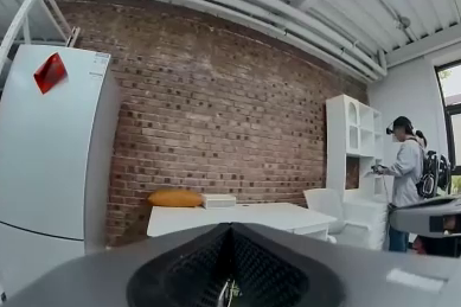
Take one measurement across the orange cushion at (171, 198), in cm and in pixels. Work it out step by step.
Physical span ≈ 36.6 cm
Endpoints: (148, 198), (202, 198)
Apparent span = 202 - 148 = 54 px
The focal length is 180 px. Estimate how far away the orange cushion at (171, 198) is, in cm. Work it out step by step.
Depth = focal length · physical span / apparent span = 180 · 36.6 / 54 = 122.0 cm
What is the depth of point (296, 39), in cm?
190.7
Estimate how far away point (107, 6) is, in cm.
123.2
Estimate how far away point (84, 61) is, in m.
0.643
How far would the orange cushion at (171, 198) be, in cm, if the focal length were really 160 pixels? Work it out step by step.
Depth = focal length · physical span / apparent span = 160 · 36.6 / 54 = 108.4 cm
